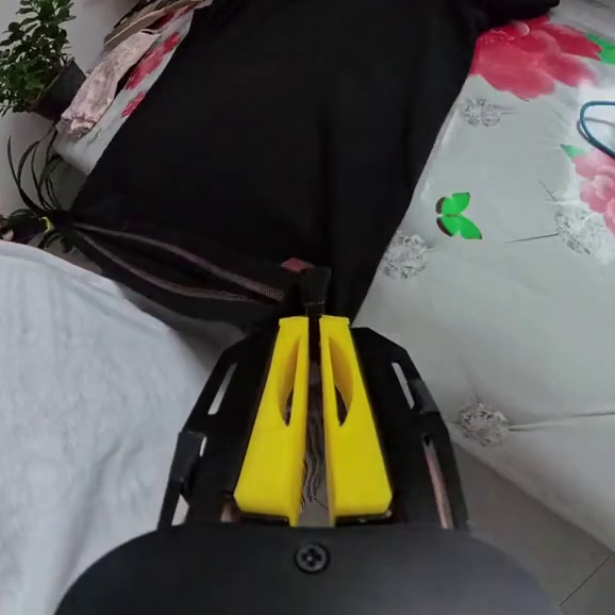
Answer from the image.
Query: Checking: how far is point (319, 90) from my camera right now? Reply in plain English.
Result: 275 millimeters.
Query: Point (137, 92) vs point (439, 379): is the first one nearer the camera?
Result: no
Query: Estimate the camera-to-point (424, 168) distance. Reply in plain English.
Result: Point (424, 168) sits about 219 millimeters away.
